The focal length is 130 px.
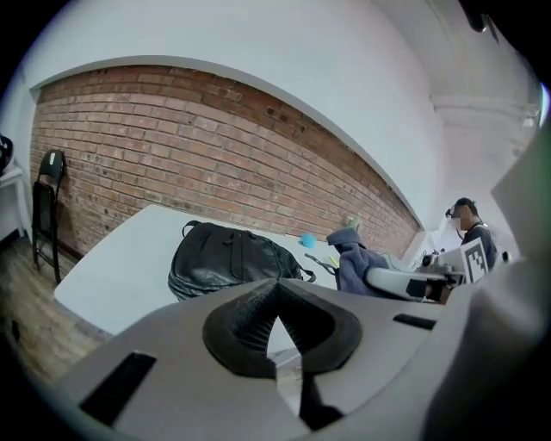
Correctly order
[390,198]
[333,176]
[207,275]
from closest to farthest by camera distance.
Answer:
[207,275] → [333,176] → [390,198]

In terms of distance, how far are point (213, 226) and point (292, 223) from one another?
20.89 inches

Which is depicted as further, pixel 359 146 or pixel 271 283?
pixel 359 146

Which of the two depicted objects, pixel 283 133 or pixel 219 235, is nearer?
pixel 219 235

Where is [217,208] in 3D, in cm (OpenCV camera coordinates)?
(-31.0, -4.7, 65.9)

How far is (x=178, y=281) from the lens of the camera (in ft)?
0.662

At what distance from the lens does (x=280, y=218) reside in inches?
31.18

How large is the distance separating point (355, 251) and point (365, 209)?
1.107m

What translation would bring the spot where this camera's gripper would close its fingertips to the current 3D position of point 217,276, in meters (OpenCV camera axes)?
(-0.130, 0.070, 0.136)

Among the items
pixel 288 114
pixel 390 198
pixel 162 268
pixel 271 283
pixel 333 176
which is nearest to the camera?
pixel 271 283

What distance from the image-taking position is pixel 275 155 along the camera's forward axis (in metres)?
0.638

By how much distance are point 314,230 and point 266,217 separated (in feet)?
1.248

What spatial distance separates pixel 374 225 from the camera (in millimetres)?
1139

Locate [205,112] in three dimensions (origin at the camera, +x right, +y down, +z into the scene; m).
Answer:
(-0.326, -0.492, 0.461)

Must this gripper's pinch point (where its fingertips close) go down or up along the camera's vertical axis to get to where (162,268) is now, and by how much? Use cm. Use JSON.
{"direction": "down", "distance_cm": 9.4}

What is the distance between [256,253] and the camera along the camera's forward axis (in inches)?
14.54

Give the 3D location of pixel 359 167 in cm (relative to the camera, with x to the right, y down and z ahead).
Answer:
(61.6, -36.7, 81.6)

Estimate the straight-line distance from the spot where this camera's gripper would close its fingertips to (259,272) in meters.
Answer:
0.211

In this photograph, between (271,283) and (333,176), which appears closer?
(271,283)

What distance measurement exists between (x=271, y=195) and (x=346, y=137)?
52.7 centimetres

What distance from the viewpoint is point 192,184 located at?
57.5 cm

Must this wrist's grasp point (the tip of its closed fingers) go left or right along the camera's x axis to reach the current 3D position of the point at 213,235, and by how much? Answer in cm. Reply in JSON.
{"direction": "left", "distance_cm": 18.9}

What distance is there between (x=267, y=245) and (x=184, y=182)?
0.517m

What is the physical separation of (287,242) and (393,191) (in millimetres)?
1267

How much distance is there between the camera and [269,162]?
0.644 meters

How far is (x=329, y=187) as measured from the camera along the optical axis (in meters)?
0.806

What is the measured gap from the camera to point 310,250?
0.763 meters
